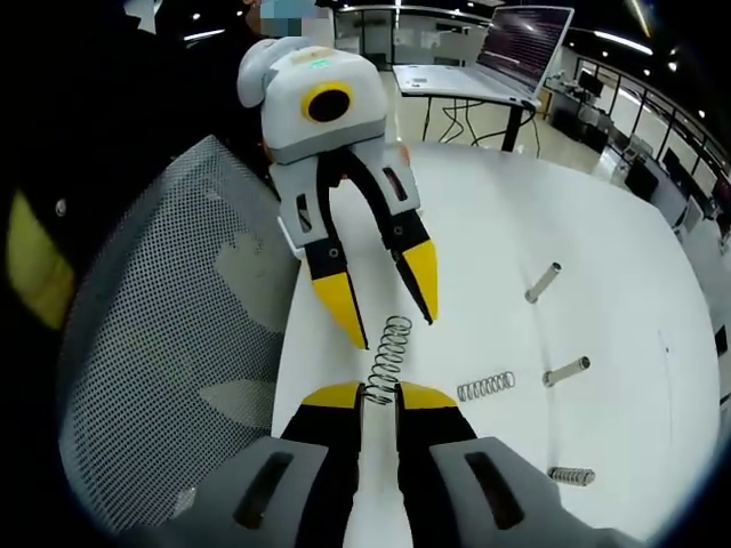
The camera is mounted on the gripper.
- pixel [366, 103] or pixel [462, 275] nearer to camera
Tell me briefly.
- pixel [366, 103]
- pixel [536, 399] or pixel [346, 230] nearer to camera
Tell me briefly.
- pixel [536, 399]
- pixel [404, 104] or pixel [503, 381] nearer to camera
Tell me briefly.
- pixel [503, 381]
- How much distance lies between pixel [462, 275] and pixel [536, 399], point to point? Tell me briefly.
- Just about 154 millimetres.
